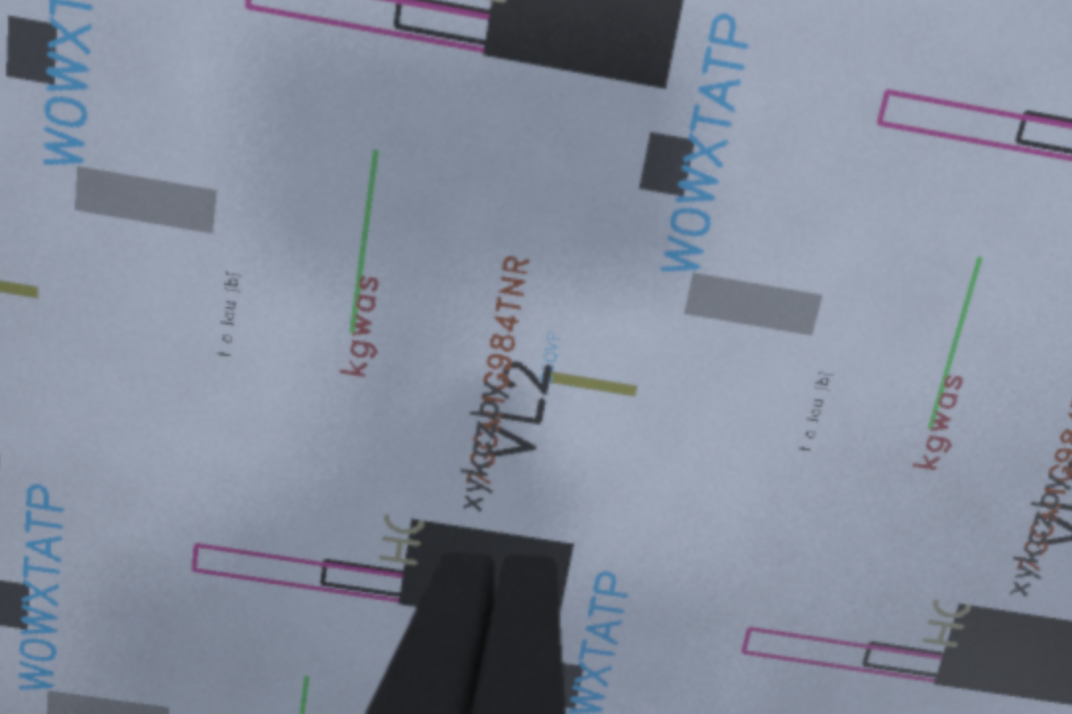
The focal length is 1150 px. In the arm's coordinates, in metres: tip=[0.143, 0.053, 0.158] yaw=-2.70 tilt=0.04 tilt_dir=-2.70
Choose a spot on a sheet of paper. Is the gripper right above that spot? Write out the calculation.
Sheet of paper: pixel (614, 233)
Where the gripper would land: (540, 316)
Offset right in the picture ≈ 0.011 m
Offset up in the picture ≈ 0.014 m
Picture right, in the arm's axes = (cos(yaw), sin(yaw)) = (cos(-2.70), sin(-2.70)) = (-0.904, -0.427)
Picture up, in the arm's axes = (-sin(yaw), cos(yaw)) = (0.427, -0.904)
Move = offset right * picture right + offset up * picture up = 0.011 * (-0.904, -0.427) + 0.014 * (0.427, -0.904) = (-0.004, -0.017) m
Goal = tip + move = (0.143, 0.053) + (-0.004, -0.017) = (0.139, 0.036) m
Distance to move = sqrt((-0.004)^2 + (-0.017)^2) = 0.017 m
Lined up (within 0.02 m)? 0.017 < 0.02, so yes
